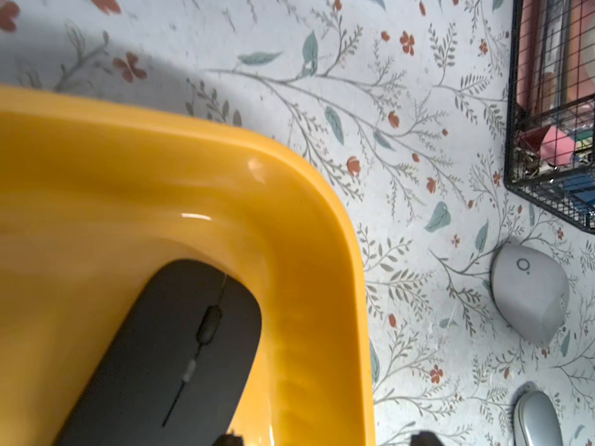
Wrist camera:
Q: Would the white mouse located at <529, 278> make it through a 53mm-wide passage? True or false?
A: False.
